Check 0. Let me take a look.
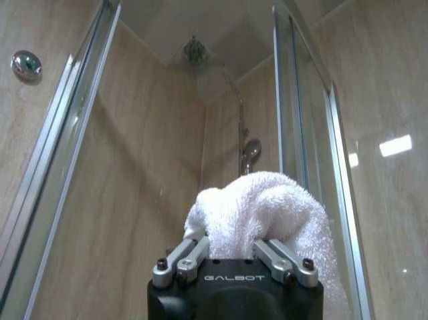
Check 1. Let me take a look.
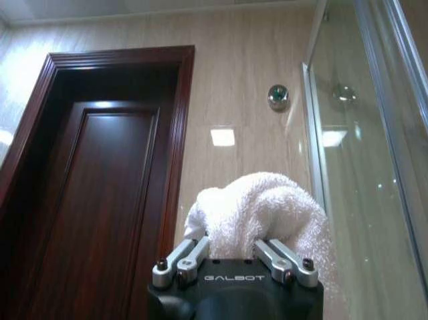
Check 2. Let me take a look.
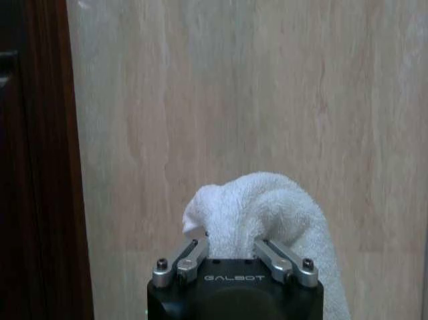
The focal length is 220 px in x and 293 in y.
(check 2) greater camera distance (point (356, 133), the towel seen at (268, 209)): point (356, 133)
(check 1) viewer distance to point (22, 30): 125 cm
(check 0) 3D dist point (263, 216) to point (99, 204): 97 cm
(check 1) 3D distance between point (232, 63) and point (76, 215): 83 cm
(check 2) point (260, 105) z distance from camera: 34 cm
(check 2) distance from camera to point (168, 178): 34 cm
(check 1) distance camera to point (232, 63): 96 cm
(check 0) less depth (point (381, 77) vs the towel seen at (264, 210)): the towel seen at (264, 210)
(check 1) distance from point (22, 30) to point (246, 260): 171 cm
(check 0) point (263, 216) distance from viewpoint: 16 cm
